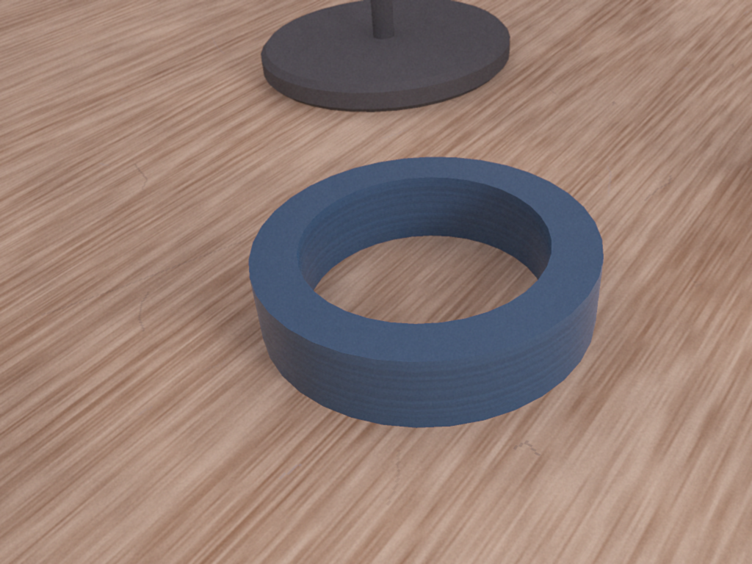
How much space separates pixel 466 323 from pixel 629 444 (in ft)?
0.167

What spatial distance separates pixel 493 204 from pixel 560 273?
51mm

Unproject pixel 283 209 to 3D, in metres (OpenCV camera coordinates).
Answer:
(-0.030, -0.024, 0.251)

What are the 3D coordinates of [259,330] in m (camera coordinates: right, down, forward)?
(-0.036, 0.015, 0.241)

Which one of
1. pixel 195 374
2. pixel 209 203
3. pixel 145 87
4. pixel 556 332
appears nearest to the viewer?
pixel 556 332

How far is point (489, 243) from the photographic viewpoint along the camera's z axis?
26.7 centimetres

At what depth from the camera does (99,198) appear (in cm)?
31.5

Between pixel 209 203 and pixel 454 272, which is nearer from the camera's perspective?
pixel 454 272

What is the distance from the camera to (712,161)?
30.1cm

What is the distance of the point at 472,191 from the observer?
0.258 m

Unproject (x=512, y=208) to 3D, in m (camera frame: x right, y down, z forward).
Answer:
(0.044, -0.024, 0.250)

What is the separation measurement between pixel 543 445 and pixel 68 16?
1.508 feet

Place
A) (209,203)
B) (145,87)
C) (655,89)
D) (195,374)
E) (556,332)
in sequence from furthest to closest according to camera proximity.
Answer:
(145,87) → (655,89) → (209,203) → (195,374) → (556,332)

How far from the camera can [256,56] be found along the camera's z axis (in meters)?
0.429

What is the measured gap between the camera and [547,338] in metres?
0.197

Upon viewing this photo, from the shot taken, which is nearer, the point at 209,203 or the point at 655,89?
the point at 209,203

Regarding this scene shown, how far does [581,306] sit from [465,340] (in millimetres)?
34

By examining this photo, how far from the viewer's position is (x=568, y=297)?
205 millimetres

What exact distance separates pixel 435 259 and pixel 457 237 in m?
0.015

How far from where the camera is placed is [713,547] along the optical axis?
170 mm

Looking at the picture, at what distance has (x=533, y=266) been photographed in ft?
0.823

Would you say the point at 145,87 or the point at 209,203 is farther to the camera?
the point at 145,87

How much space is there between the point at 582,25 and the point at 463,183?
0.220 metres
